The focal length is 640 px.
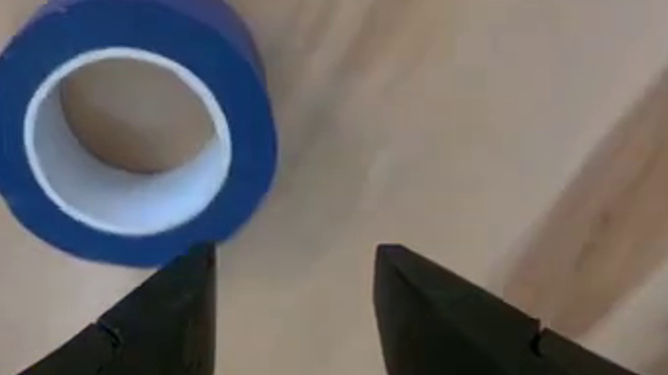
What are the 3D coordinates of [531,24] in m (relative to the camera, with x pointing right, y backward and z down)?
(0.044, -0.151, -0.037)

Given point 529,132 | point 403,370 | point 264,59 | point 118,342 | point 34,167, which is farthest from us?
point 529,132

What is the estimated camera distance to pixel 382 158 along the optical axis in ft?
0.530

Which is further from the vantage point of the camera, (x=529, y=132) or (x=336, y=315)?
(x=336, y=315)

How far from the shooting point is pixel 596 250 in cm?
18.7

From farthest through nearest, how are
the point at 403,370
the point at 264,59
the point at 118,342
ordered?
the point at 264,59 > the point at 403,370 > the point at 118,342

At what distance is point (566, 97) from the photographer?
0.530 feet

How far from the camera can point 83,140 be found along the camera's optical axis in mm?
144

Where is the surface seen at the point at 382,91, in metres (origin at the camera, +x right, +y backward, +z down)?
(0.011, -0.153, -0.023)

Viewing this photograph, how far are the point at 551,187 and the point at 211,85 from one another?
0.098 metres

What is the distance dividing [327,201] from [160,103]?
5.0cm

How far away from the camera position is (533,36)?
0.152 m

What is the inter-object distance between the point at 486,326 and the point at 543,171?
0.101 m

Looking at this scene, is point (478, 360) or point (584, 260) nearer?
point (478, 360)

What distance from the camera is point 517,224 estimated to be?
17.9 cm

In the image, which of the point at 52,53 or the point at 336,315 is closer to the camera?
the point at 52,53

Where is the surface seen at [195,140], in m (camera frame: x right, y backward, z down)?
(-0.034, -0.151, -0.011)

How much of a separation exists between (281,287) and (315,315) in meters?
0.014

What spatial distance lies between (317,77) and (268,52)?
1.3 cm

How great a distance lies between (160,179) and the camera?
0.146m

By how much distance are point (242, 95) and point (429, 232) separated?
2.93 inches

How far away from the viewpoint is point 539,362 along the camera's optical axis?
7.1 centimetres

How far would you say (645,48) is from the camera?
158 mm
